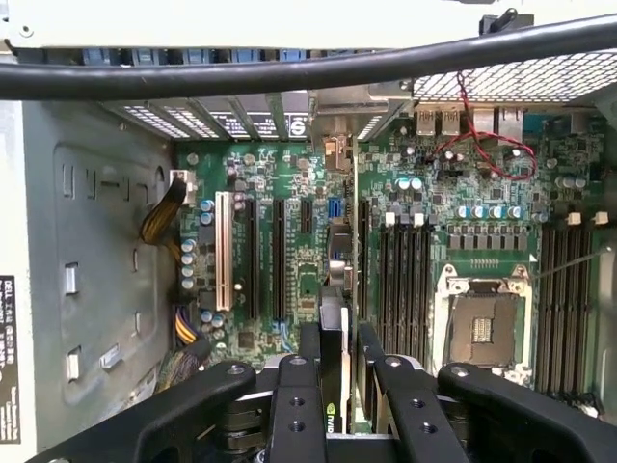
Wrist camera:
depth of the motherboard at 290,192
[metres] Answer in a sentence.

The distance between the lens and the motherboard at 290,192 is 0.285 meters.

which one closer to camera, the spot at pixel 277,416 or the gpu at 334,378? Answer in a sentence.

Between the spot at pixel 277,416 and the gpu at 334,378, the one more in the foreground is the spot at pixel 277,416.

depth from camera for the spot at pixel 171,267
[metres] Answer in a sentence.

The z-distance from the camera to the spot at pixel 171,267 is 0.286 meters.

Which one is more in the foreground, the spot at pixel 592,127 or the spot at pixel 37,186? Answer in a sentence.

Between the spot at pixel 592,127 and the spot at pixel 37,186, the one closer to the camera is the spot at pixel 37,186.

what depth is the spot at pixel 228,268 at
[metres] Answer in a sentence.

The z-distance from the camera to the spot at pixel 228,268 is 0.273 meters.

